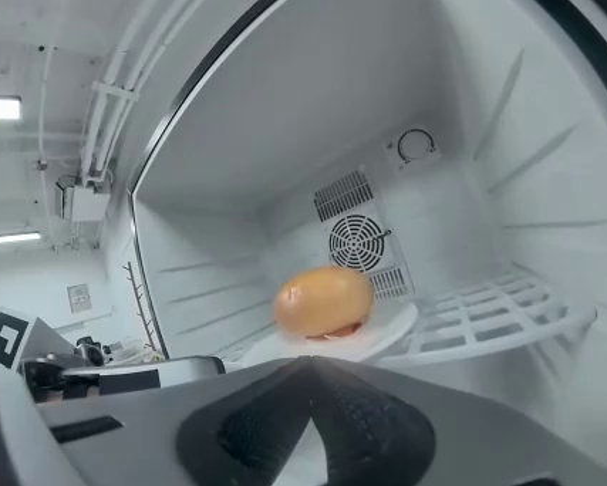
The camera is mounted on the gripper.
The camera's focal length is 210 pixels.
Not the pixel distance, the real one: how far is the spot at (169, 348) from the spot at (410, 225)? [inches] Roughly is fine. Approx. 13 in
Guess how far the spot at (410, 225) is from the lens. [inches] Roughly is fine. Approx. 10 in
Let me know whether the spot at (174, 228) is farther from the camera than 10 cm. Yes
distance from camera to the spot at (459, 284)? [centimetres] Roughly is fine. Approx. 22 cm
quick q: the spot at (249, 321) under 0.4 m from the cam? Yes
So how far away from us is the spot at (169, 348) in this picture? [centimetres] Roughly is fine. Approx. 22 cm
